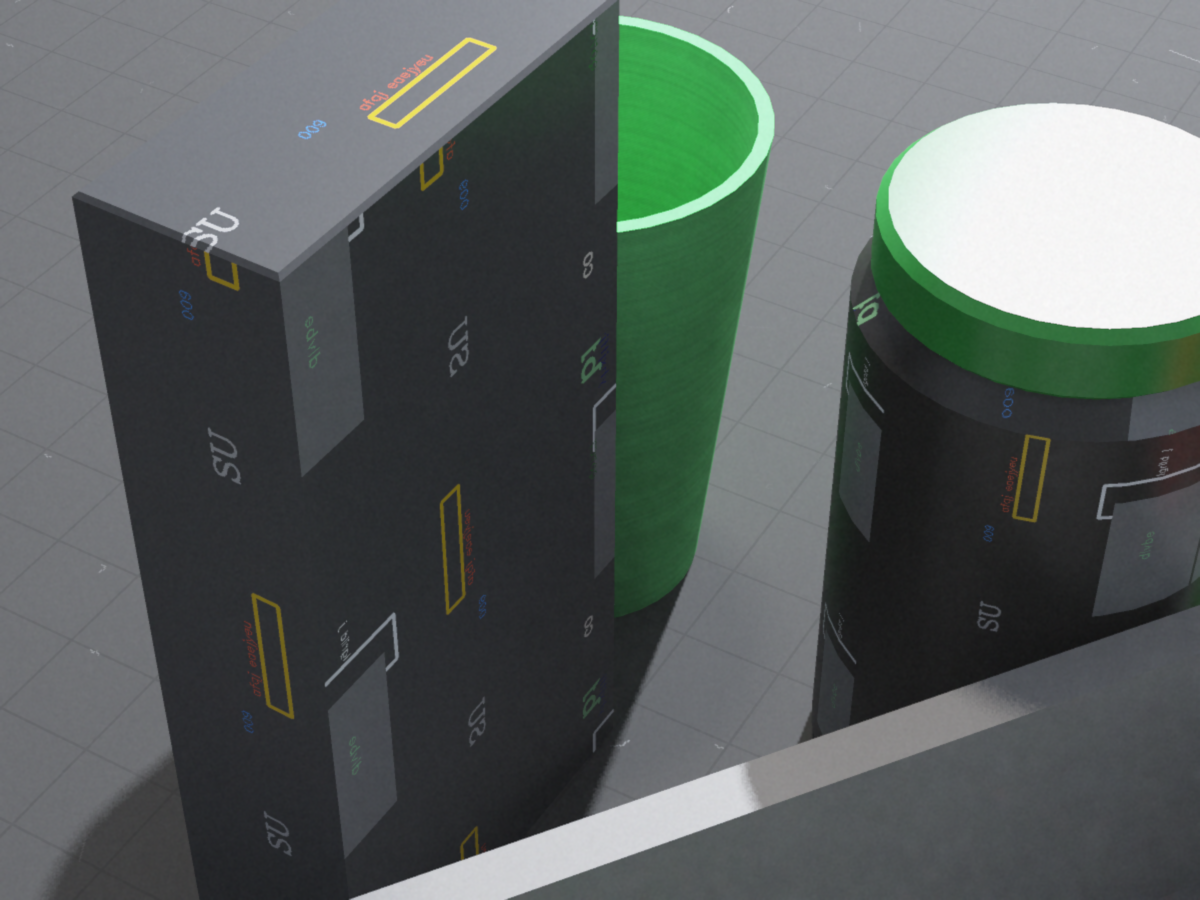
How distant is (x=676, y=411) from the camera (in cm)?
47.5

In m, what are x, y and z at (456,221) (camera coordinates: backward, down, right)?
(-0.353, -0.035, -0.022)

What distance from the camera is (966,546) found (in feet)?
1.327

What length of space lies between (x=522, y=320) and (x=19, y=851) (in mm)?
167

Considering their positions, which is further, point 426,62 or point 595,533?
point 595,533

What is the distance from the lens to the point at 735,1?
713mm

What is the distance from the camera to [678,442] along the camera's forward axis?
0.483 metres

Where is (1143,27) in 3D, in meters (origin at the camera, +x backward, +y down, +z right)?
(-0.702, -0.128, 0.164)

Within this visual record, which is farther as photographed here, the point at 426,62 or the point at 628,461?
the point at 628,461

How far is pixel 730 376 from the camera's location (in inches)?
22.75

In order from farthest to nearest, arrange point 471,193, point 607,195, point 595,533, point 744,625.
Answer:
point 744,625 > point 595,533 > point 607,195 > point 471,193

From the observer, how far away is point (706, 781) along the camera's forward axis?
1.255 ft

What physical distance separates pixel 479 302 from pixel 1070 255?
100 millimetres

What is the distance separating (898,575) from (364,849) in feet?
0.352

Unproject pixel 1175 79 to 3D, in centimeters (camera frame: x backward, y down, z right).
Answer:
(-68.0, -10.9, 16.9)

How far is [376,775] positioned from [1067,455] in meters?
0.129

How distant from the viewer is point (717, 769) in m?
0.482

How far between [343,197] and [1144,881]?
219 millimetres

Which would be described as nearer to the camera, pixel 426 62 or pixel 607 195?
pixel 426 62

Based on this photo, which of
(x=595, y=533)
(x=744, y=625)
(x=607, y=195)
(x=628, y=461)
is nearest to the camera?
(x=607, y=195)

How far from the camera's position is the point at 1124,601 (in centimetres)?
40.9

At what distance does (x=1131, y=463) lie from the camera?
0.386 metres

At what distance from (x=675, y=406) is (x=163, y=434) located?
14.5cm
